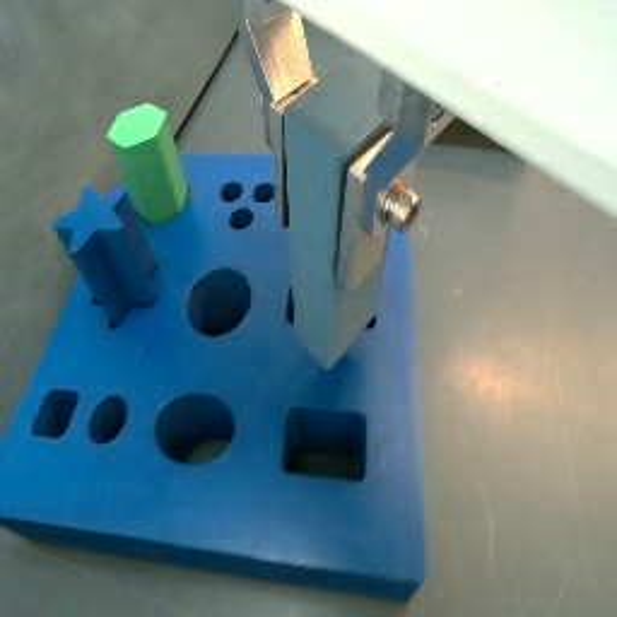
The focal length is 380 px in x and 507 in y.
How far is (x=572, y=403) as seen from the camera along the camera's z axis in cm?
24.9

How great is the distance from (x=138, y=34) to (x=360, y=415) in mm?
397

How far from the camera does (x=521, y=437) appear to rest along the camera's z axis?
0.24 meters

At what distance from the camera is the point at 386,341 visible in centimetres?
22.3

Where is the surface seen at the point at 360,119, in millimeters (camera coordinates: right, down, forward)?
(19, -46, 120)

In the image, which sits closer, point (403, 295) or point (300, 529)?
point (300, 529)

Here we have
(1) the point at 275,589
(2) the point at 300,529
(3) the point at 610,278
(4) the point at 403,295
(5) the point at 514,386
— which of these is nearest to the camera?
(2) the point at 300,529

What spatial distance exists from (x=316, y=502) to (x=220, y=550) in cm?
4.8

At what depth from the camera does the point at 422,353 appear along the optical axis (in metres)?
0.28

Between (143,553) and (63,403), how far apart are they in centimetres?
8.6

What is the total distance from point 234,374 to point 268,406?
2.6cm

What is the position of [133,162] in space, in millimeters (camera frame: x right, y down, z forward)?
(-114, -76, 256)

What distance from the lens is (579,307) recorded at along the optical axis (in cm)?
28.4

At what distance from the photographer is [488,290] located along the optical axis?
297 millimetres

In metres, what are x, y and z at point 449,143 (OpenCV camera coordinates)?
(0.152, -0.129, 0.386)

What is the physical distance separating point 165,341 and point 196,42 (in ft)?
1.17

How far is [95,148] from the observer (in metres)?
0.35

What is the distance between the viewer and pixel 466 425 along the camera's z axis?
0.25 m

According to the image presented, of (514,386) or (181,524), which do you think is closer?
(181,524)

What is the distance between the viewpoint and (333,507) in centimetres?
18.1

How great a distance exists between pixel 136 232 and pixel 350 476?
0.18 m

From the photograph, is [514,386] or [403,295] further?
[514,386]

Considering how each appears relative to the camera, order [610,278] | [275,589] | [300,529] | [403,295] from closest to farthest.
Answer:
[300,529] → [275,589] → [403,295] → [610,278]
